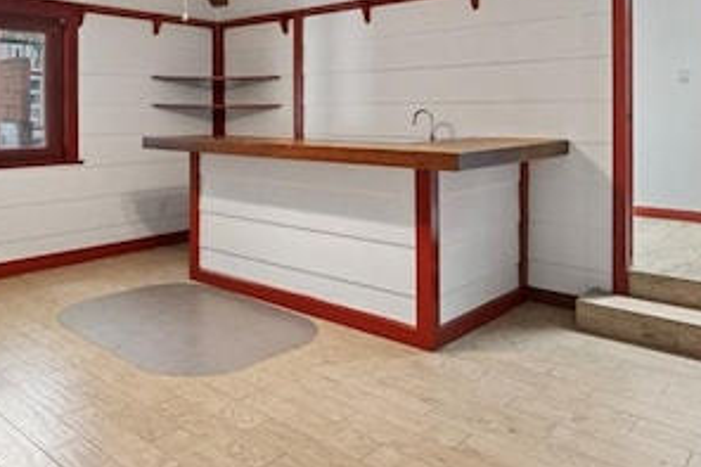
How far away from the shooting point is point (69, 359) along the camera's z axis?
3.20 meters

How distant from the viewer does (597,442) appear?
9.25 ft

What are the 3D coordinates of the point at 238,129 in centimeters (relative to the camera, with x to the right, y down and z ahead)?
(-119, -110, 623)

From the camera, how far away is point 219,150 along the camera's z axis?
4016 millimetres

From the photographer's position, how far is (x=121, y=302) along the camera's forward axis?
4.17 meters

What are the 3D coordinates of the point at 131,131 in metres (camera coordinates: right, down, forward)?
(-2.07, -0.96, 5.49)

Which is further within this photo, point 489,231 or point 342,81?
point 342,81

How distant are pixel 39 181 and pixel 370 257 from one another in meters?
2.90

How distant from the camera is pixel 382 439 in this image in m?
2.70

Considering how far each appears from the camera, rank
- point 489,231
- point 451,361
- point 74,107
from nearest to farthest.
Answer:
point 451,361
point 489,231
point 74,107

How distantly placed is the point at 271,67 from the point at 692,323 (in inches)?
152

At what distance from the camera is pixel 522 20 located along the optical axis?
14.6ft

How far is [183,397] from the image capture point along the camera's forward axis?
2903 millimetres

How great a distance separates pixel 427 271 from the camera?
142 inches

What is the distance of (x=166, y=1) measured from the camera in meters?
5.58

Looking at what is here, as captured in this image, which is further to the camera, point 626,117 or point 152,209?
point 152,209

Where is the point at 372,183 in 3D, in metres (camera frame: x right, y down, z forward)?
(0.10, -0.32, 3.70)

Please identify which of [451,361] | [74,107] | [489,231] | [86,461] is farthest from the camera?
[74,107]

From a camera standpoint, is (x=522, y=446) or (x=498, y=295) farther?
(x=498, y=295)

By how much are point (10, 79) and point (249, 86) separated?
2356 millimetres

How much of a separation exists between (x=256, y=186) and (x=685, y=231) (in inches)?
151

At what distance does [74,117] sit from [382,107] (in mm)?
2639

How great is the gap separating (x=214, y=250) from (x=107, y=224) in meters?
1.42
